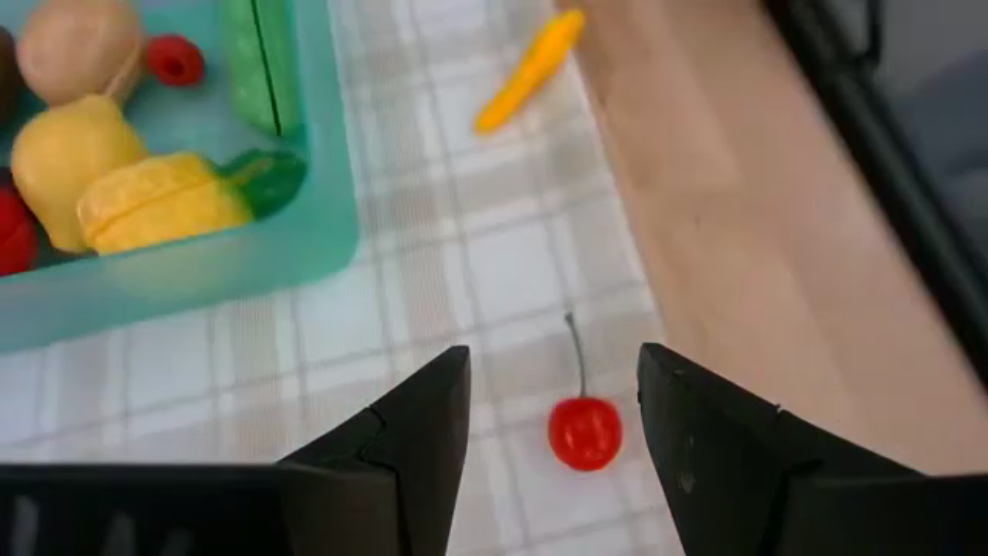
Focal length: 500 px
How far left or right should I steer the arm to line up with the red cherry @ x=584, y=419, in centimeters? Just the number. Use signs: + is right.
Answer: 1.9
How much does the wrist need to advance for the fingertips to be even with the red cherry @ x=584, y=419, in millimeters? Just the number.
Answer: 47
